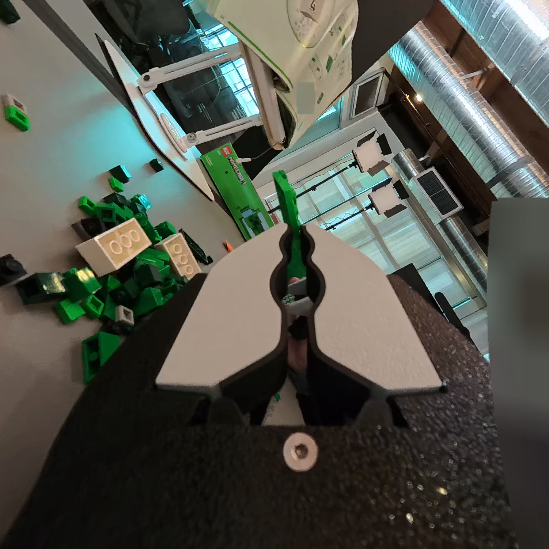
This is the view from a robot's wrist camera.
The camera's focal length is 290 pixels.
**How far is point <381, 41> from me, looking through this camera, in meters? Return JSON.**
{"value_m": 0.52}

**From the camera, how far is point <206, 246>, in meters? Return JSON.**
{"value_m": 0.35}

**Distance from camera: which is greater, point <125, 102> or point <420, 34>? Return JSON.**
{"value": "point <420, 34>"}

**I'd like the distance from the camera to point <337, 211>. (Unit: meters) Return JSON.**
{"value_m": 4.72}

